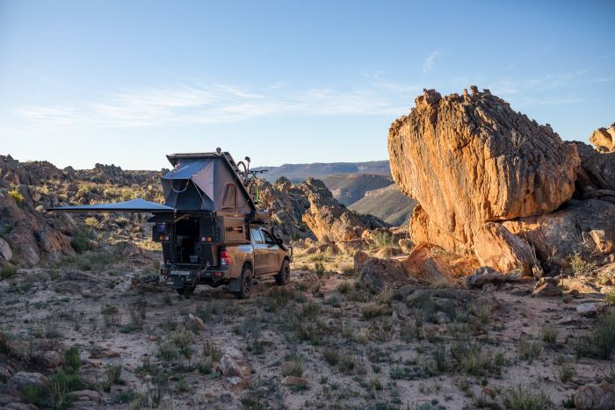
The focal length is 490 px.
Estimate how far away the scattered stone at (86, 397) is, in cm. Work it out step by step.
Opposite edges: (72, 393), (101, 397)
True size ≈ 33.7 cm
Apparent size = sqrt((101 - 72)^2 + (397 - 393)^2) = 29 px
Distance = focal length * true size / apparent size = 490 * 33.7 / 29 = 569.4 cm
